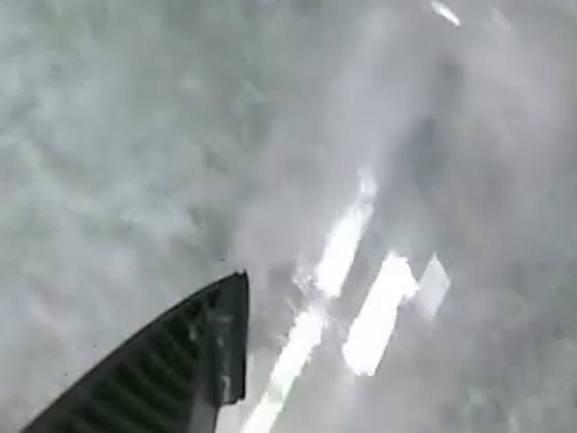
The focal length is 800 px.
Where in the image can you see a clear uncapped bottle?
(442, 95)

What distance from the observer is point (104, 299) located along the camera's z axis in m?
0.167

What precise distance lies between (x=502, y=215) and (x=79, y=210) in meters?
0.081

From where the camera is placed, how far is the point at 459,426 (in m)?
0.171

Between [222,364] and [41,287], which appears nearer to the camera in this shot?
[222,364]

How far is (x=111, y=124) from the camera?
149mm

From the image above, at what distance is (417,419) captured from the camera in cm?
17.1

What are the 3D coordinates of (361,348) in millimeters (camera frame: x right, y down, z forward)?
(15, 27, 165)

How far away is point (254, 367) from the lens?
17.0cm

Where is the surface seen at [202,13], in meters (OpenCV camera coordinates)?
(-0.015, -0.035, 0.138)

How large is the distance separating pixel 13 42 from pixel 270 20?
0.151ft

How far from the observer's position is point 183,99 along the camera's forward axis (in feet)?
0.477

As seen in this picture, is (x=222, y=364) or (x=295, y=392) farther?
(x=295, y=392)

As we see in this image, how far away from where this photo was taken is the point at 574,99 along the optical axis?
138mm

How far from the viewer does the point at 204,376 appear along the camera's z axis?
11.5 centimetres

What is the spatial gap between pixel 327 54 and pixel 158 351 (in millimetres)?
58

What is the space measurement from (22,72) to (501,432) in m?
0.119
